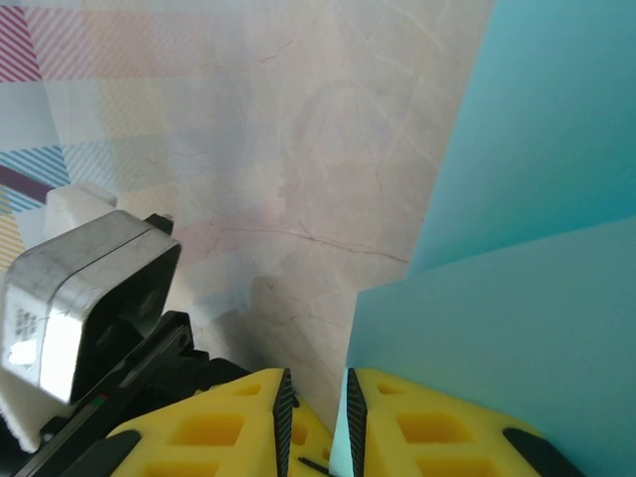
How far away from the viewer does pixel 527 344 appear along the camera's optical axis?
59 millimetres

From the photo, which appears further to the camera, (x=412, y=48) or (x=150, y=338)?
(x=150, y=338)

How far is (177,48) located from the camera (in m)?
0.159

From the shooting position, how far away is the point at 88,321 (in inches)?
3.65

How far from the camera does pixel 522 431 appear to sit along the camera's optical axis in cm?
6.1

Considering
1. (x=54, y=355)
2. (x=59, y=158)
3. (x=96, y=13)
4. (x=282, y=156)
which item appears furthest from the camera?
(x=59, y=158)

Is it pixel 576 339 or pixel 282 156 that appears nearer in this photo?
pixel 576 339

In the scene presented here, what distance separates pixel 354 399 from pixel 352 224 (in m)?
0.044

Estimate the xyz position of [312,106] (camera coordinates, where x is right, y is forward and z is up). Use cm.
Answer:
(-0.1, 10.4, 3.5)

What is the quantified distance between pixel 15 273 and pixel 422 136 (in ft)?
0.324

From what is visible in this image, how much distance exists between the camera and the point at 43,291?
0.299ft

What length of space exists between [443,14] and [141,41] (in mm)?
169

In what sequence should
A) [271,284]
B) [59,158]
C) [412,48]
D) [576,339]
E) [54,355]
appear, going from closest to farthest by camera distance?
[576,339] < [412,48] < [54,355] < [271,284] < [59,158]

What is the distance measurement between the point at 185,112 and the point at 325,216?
9.5 cm

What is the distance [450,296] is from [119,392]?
128mm

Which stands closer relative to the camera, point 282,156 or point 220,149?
point 282,156

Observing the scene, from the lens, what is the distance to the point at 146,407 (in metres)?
0.142

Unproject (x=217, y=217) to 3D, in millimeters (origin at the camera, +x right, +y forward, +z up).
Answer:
(-44, 173, 9)

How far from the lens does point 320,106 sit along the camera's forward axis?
10.2 centimetres

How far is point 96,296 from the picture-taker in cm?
9.2

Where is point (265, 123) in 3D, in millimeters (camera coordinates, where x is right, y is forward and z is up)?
(-16, 123, 36)

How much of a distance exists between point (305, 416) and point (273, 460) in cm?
8.8

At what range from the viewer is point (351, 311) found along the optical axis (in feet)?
0.382
